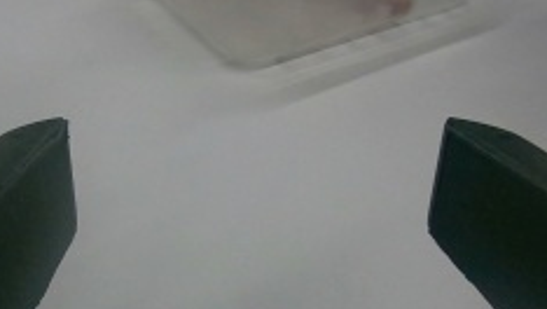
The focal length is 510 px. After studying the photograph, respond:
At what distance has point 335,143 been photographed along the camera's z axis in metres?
0.247

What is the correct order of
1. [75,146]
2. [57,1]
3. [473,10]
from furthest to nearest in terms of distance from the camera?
[473,10]
[57,1]
[75,146]

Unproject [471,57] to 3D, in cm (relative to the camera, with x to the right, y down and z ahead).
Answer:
(12.3, -6.1, 33.2)

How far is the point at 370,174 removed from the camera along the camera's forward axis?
0.772 ft

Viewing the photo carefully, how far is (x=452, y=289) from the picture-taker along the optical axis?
0.640 ft

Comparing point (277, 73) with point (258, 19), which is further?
point (277, 73)

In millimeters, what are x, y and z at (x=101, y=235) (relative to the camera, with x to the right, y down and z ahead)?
(-64, 30, 184)

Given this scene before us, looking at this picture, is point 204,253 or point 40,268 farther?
point 204,253

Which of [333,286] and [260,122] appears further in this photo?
[260,122]

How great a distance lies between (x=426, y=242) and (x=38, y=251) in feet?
0.541

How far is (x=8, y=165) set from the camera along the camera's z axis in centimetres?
7.8

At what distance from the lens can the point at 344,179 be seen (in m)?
0.230

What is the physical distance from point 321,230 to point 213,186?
48 mm

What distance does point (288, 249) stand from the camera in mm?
195

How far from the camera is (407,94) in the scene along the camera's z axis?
0.949 feet

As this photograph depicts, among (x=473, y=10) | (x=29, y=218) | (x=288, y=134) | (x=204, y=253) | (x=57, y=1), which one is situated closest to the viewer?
(x=29, y=218)

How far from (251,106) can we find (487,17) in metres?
0.214

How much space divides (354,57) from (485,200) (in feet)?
0.767

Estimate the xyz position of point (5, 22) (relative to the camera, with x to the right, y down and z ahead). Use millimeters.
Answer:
(-155, -77, 281)

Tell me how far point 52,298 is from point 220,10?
16.6cm

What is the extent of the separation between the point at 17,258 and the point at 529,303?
0.079 meters

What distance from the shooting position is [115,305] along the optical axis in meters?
0.164

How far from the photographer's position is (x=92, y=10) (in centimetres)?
30.5
